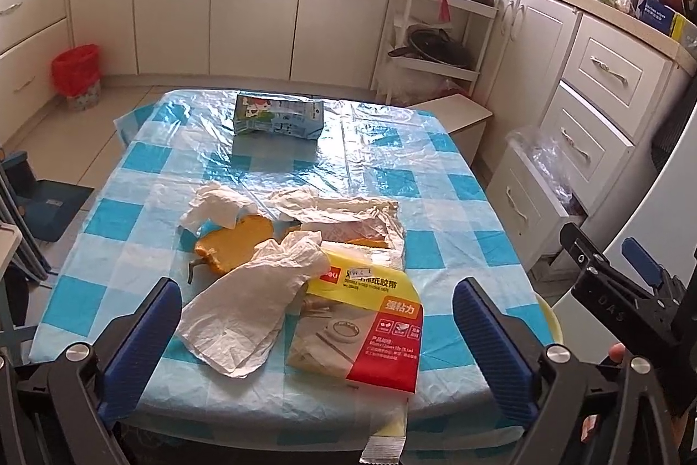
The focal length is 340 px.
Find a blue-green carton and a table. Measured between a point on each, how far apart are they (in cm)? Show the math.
Blue-green carton: at (275, 114), depth ≈ 45.0 cm
Table: at (434, 163), depth ≈ 49.0 cm
Gap in the image plane ≈ 24.0 cm
Depth gap = 49.0 - 45.0 = 4.0 cm
Straight-line distance = sqrt(gap in the image plane^2 + depth gap^2) = sqrt(24.0^2 + 4.0^2) = 24.3 cm
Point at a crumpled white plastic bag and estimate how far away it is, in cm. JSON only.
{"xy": [251, 313], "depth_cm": 26.1}
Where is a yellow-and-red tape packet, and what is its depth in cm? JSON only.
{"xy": [367, 324], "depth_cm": 25.1}
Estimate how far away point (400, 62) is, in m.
1.180
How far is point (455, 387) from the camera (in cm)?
23.2
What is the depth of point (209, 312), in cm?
25.7
